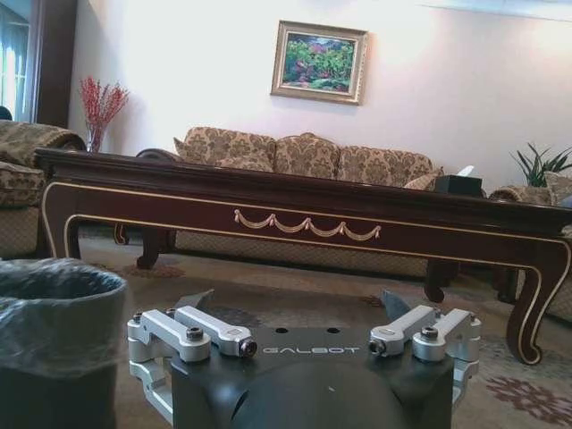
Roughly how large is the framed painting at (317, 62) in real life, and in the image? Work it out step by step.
Physical size ≈ 77.5 cm
Opposite edges: (276, 57), (363, 68)
Size in the image = √((363 − 276)² + (68 − 57)²) = 88 px
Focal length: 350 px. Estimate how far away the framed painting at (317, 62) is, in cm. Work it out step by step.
Depth = focal length × physical size / size in the image = 350 × 77.5 / 88 = 308.2 cm
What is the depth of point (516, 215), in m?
1.064
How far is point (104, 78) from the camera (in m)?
3.121
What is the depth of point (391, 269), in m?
2.228
